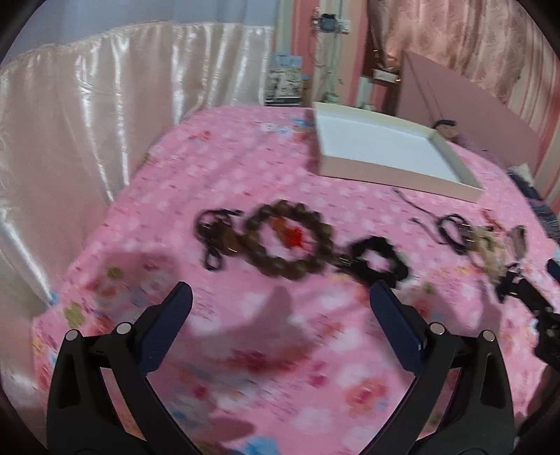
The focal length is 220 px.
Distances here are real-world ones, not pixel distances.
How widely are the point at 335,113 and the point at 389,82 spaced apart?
1050 mm

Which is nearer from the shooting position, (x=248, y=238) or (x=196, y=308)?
(x=196, y=308)

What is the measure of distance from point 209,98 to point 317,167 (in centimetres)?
45.8

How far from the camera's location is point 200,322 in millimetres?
161

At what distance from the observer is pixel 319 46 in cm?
95.8

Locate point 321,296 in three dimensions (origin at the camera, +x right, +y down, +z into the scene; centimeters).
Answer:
(3.7, 6.6, 18.4)

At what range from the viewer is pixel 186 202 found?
24.1cm

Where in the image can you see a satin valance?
(105, 87)

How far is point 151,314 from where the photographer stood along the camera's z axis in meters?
0.073

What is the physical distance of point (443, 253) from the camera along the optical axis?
21.6 centimetres

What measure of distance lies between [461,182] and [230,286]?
1.538 feet

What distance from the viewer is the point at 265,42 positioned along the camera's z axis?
56.9 cm

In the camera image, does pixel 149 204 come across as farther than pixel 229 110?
No

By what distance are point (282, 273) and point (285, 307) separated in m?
0.032

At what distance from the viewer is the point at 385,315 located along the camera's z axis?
88 millimetres

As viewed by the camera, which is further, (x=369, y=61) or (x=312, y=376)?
(x=369, y=61)

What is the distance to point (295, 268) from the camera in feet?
0.625

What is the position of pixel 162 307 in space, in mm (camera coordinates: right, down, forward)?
(-51, 36, 78)
